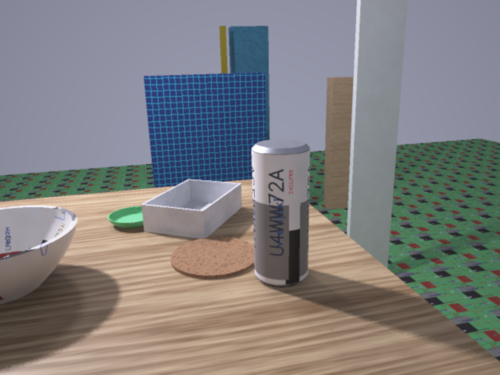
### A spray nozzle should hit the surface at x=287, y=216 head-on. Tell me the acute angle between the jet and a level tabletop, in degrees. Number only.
0

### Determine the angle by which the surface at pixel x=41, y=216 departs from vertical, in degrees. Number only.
20

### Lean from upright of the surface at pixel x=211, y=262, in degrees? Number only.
90

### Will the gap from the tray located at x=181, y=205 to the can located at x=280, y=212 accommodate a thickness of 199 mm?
no

